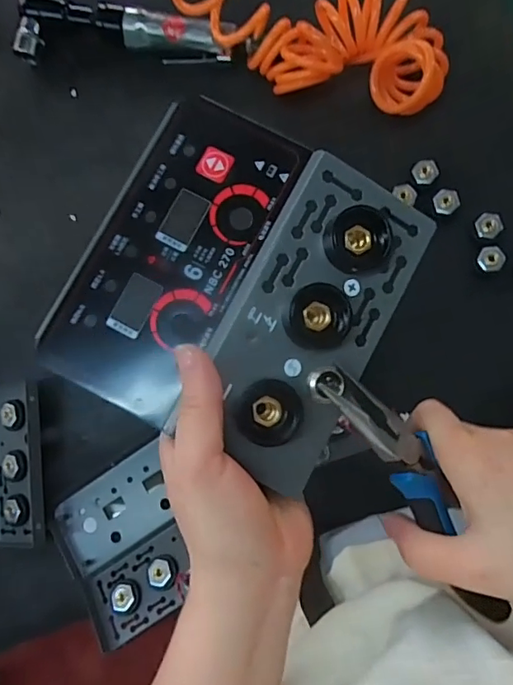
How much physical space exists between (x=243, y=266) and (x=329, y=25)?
350mm

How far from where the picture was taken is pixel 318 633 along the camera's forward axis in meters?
0.318

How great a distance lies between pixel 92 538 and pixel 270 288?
39.7cm

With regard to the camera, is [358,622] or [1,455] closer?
[358,622]

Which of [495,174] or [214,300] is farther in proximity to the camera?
[495,174]

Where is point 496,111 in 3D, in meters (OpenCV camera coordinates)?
(0.228, -0.220, 0.496)

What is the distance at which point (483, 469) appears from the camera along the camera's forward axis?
0.239 meters

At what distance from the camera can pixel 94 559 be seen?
520mm

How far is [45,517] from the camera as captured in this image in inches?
19.52

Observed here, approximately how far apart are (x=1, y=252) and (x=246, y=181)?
16.18 inches

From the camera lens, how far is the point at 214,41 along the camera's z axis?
527 millimetres

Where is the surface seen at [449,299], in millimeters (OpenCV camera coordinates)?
(198, -44, 534)

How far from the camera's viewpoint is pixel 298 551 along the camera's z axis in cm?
24.6

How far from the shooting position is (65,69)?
58.1cm

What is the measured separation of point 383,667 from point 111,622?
13.26 inches

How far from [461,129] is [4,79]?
509 millimetres

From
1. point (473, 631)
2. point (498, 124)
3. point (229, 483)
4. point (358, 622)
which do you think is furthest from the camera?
point (498, 124)

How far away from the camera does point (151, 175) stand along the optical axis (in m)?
0.259

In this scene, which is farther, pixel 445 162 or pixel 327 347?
pixel 445 162

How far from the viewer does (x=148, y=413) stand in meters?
0.243

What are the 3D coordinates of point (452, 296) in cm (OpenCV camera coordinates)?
(20.0, -4.7, 53.2)

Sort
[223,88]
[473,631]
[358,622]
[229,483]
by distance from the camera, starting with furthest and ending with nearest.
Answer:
[223,88] > [358,622] > [473,631] > [229,483]

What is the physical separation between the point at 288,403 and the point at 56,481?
0.401 meters
